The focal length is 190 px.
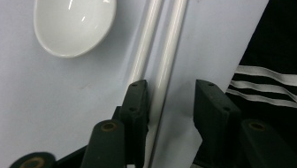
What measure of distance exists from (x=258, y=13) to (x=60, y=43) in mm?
105

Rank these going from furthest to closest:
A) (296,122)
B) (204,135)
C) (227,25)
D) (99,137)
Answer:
(296,122) > (227,25) > (204,135) > (99,137)

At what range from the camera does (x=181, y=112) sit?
11.2cm

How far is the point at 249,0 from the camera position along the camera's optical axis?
0.335 feet

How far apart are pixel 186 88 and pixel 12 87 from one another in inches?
3.97

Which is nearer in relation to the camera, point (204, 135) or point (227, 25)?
point (204, 135)

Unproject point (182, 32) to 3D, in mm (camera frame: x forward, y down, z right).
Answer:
(106, -28, 19)

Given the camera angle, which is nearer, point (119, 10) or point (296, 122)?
point (119, 10)

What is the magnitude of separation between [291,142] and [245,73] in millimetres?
87

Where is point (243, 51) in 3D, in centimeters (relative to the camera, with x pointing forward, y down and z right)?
(10.6, -1.8, 5.4)

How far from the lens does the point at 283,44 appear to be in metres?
0.148

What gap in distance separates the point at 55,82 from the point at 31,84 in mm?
14

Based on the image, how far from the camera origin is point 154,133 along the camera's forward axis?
0.371 feet

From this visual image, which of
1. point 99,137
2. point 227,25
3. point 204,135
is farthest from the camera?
point 227,25

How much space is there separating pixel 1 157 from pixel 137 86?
10.0 centimetres

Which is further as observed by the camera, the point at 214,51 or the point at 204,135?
the point at 214,51

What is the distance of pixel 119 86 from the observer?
11.1cm

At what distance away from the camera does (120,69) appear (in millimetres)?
110

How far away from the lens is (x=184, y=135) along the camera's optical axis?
0.113 meters

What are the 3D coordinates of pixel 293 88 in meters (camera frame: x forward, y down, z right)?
(0.159, 0.004, 0.125)

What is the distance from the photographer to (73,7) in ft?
0.308

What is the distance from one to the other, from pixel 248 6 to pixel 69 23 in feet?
0.310

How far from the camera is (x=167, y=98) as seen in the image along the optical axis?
11.1 centimetres
